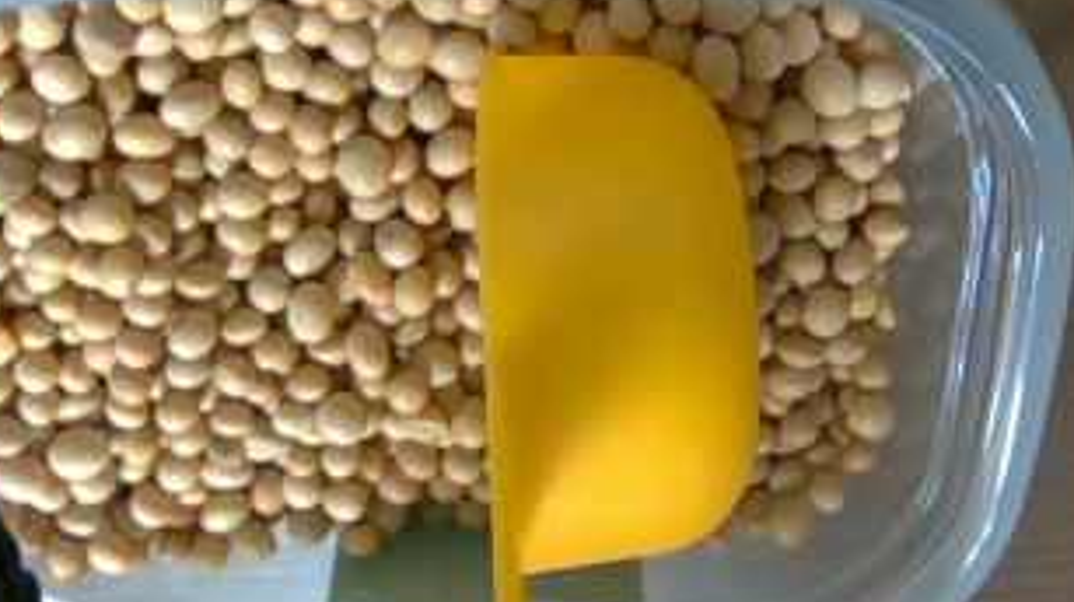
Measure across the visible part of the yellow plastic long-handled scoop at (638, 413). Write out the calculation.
True size: about 3.3 cm
Edges: (490, 421), (755, 408)
Size in pixels = sqrt((755 - 490)^2 + (421 - 408)^2) = 265 px
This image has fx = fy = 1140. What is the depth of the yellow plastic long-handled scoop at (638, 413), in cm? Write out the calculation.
Distance = focal length * true size / size in pixels = 1140 * 3.3 / 265 = 14.2 cm
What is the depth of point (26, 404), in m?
0.156
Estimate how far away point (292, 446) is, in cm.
16.6
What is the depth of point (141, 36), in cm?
13.7
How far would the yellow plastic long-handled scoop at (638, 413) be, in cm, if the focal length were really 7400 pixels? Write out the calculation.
Distance = focal length * true size / size in pixels = 7400 * 3.3 / 265 = 92.2 cm
